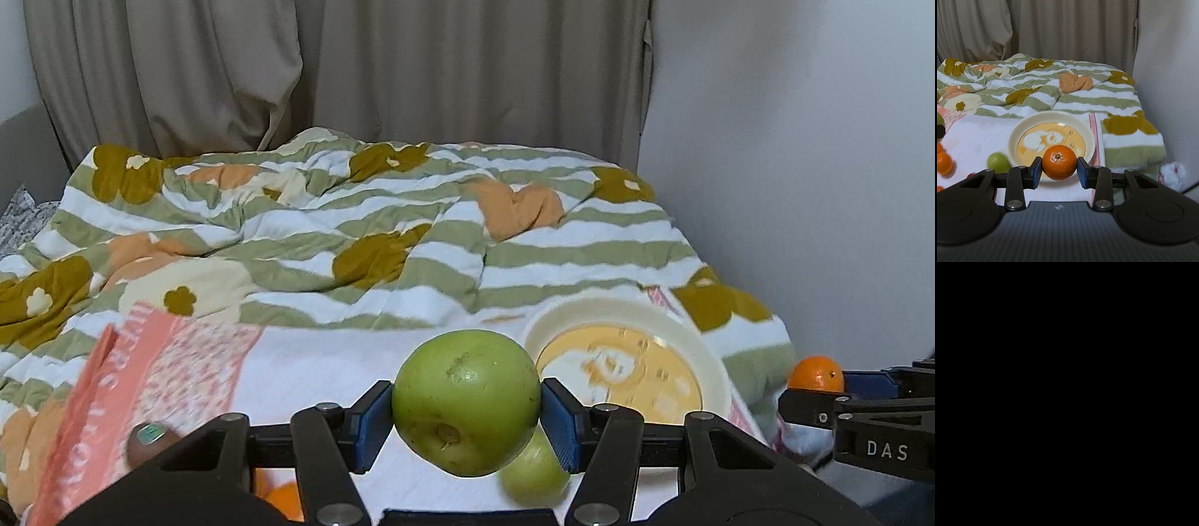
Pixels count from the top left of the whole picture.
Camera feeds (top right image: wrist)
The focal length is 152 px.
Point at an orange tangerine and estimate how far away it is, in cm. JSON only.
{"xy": [1059, 163], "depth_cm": 12.9}
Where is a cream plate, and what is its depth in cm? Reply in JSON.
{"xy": [1016, 134], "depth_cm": 36.7}
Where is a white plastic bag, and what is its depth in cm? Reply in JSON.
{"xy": [1173, 175], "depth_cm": 53.3}
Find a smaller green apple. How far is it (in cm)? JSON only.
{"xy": [998, 162], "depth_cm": 28.2}
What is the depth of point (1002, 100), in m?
0.81
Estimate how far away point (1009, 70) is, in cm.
108.8
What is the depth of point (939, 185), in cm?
26.8
